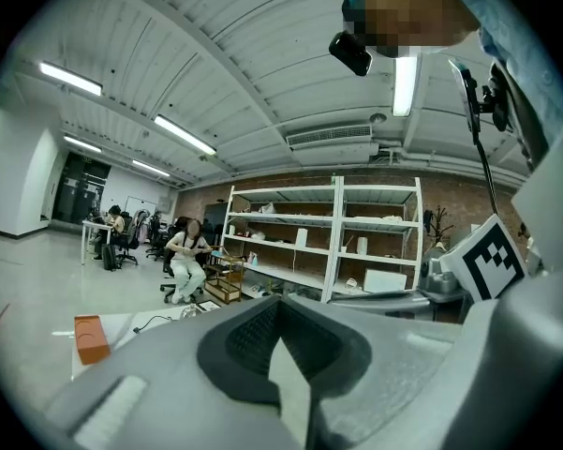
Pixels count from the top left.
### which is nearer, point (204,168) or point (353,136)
Point (353,136)

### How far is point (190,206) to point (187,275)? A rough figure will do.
3.7 meters

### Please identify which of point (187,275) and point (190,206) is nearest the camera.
Point (187,275)

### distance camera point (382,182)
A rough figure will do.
1.9 meters

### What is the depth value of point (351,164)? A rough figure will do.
2.1 meters

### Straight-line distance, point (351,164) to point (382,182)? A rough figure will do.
0.6 meters

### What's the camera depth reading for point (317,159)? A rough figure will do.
2.2 meters

